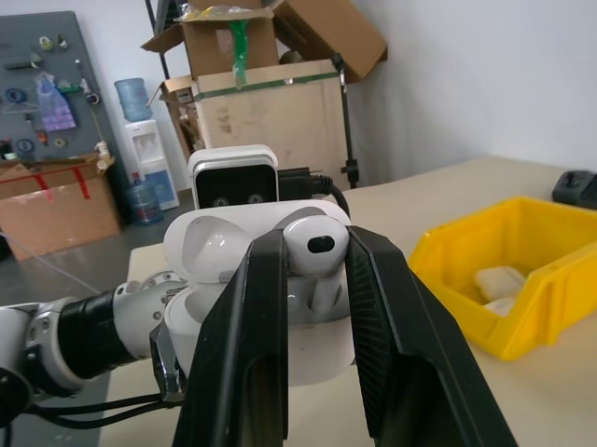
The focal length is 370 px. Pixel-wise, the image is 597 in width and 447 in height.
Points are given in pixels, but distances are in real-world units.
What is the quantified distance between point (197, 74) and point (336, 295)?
1.01 meters

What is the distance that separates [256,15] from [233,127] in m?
0.29

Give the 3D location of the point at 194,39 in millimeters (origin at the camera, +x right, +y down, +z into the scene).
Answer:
(-256, -479, 952)

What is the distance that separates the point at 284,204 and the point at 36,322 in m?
0.23

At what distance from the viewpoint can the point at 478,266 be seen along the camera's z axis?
38.7 centimetres

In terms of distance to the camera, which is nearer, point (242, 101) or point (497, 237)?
point (497, 237)

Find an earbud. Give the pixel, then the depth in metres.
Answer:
(314,250), 0.094 metres

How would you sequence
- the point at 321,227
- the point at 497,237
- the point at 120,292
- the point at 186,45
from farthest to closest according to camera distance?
1. the point at 186,45
2. the point at 497,237
3. the point at 120,292
4. the point at 321,227

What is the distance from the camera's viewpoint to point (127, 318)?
242mm

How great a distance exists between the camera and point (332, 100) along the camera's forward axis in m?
1.09

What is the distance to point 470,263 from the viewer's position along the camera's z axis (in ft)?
1.25

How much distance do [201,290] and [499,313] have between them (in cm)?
28.0

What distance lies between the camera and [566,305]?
292 millimetres

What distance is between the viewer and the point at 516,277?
1.187 ft

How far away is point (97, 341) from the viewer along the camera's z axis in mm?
244

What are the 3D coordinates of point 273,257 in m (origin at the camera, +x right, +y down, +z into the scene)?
(-0.004, 0.007, 0.076)

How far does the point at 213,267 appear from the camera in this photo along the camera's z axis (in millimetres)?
113

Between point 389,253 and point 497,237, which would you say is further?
point 497,237
